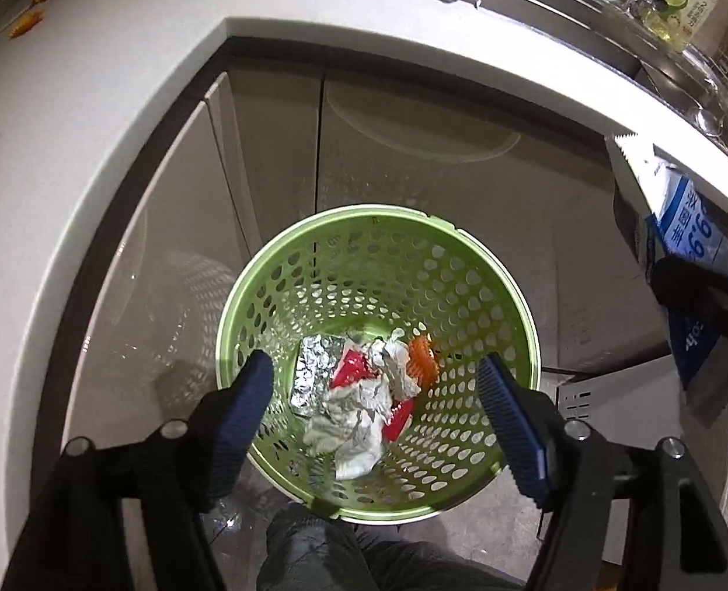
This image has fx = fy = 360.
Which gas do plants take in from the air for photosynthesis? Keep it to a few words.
Carbon dioxide
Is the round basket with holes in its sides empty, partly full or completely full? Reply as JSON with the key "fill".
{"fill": "partly full"}
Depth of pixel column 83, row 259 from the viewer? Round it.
~13 cm.
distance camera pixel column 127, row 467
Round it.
~7 cm.
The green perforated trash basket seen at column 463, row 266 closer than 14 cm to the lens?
No.
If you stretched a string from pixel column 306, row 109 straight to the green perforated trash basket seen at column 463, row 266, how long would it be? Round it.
~20 cm.
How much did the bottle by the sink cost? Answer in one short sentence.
I can't tell its price from the photo.
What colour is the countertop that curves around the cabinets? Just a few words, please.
White
